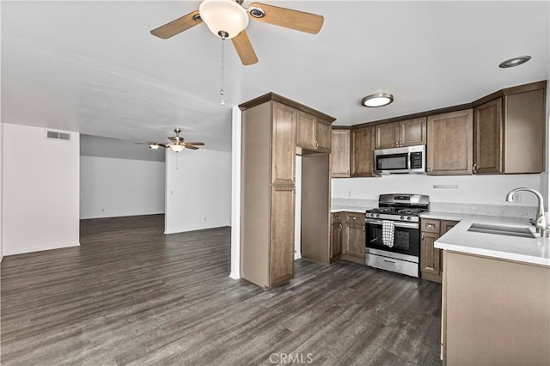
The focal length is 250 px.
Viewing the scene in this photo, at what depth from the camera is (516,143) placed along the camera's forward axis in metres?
2.85

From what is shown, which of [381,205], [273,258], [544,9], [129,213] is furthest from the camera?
[129,213]

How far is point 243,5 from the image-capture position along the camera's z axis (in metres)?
1.56

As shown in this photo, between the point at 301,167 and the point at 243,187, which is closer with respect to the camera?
the point at 243,187

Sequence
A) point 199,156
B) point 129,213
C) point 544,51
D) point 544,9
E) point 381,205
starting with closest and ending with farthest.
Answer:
point 544,9 < point 544,51 < point 381,205 < point 199,156 < point 129,213

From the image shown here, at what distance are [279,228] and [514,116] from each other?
3.05 metres

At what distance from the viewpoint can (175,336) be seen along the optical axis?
227cm

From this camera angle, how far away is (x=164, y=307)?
2.80 m

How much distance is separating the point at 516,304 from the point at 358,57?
6.97 ft

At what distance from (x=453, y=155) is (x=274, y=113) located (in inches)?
104

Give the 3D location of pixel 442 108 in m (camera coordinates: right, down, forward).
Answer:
(2.41, -1.07, 3.59)

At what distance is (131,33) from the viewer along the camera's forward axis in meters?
1.88

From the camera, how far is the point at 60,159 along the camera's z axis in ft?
17.0

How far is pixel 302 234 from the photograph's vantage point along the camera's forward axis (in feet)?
15.2

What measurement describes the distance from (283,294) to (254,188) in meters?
1.41

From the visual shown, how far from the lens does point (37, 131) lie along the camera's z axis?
4.92 m

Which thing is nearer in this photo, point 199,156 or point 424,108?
point 424,108

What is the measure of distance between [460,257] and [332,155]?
9.17 feet

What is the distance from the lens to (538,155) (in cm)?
272

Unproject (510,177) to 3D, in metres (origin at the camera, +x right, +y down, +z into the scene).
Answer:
(3.22, -0.08, 3.41)

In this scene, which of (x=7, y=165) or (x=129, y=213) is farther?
(x=129, y=213)

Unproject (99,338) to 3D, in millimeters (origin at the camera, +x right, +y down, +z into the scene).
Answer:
(-1573, 1388, 2227)

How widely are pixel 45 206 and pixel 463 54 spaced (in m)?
7.11
